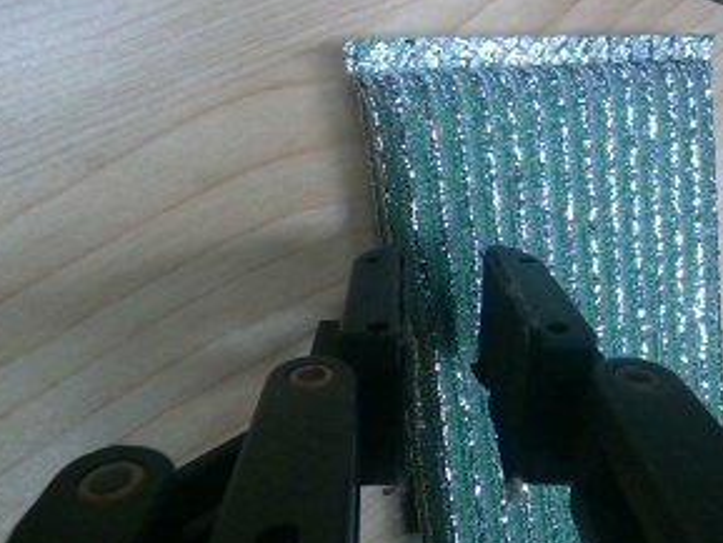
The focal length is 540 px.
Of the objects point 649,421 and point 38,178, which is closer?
point 649,421

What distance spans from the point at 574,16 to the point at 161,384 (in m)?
0.12

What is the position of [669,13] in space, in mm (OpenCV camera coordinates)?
(83, -69, 141)

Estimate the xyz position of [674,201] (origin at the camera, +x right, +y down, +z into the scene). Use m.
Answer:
(0.075, -0.017, 0.125)

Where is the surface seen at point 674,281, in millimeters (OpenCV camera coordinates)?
(77, 2, 128)

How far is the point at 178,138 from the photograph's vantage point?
11.2 centimetres

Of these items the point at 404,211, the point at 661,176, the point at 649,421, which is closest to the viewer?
the point at 649,421

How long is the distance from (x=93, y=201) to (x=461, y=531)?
9.9 centimetres

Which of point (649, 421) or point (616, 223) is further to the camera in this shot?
point (616, 223)

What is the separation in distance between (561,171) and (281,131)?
0.198 ft

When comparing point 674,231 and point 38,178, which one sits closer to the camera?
point 38,178

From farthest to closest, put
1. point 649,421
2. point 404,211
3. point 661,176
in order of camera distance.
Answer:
point 661,176 → point 404,211 → point 649,421

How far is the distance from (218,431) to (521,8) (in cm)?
11.6

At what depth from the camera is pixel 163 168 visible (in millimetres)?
111

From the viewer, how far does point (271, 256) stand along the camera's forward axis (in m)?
0.12

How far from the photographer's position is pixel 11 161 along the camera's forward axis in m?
0.10

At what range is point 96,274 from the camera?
0.11 meters

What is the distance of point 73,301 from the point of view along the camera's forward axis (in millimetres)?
109

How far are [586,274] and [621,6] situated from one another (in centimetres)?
7.2

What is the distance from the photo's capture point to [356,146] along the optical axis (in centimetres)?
11.7

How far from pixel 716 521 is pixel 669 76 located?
0.357 ft

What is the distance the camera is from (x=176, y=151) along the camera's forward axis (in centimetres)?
11.2

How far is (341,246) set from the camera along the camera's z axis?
4.81 inches
